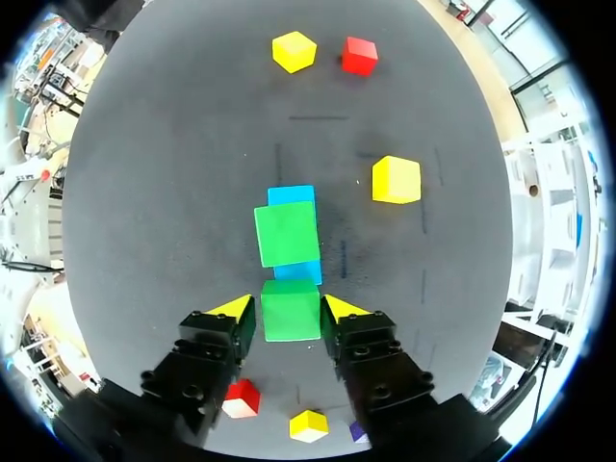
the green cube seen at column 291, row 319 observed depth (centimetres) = 9.3
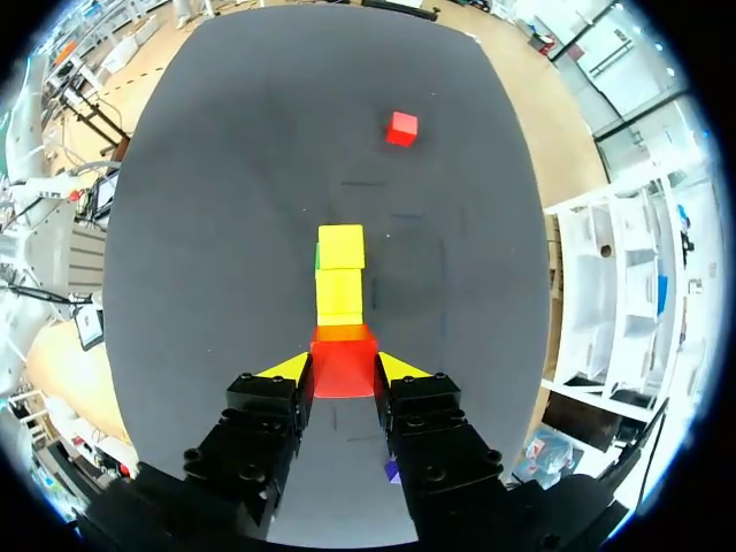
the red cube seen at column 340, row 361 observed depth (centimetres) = 10.7
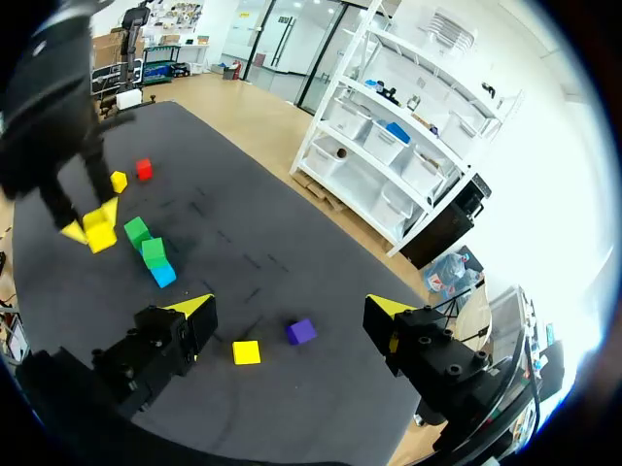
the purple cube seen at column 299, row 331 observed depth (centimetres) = 25.6
